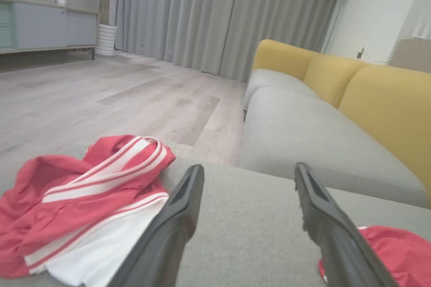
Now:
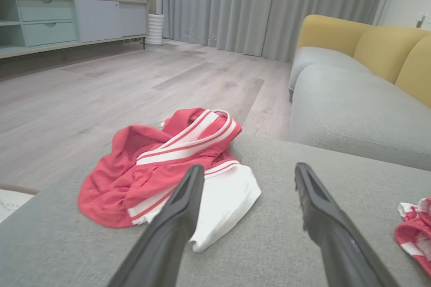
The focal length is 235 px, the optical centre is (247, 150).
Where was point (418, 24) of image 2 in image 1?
[359, 55]
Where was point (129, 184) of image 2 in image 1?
[29, 226]
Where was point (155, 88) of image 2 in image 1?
[101, 103]
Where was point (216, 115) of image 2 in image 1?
[147, 143]
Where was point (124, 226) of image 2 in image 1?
[20, 276]
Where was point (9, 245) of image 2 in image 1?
out of view
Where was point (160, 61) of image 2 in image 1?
[110, 73]
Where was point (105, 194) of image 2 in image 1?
[1, 237]
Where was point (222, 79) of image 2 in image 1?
[176, 95]
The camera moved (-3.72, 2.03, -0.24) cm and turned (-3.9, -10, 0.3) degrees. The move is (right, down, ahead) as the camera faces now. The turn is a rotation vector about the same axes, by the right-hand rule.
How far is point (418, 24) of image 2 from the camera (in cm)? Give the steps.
Same point in image 1: (359, 55)
Lens distortion: too large to triangulate
Depth ≈ 194.2 cm
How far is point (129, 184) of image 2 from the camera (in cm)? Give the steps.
Same point in image 1: (29, 226)
Lens distortion: too large to triangulate
Depth ≈ 25.4 cm
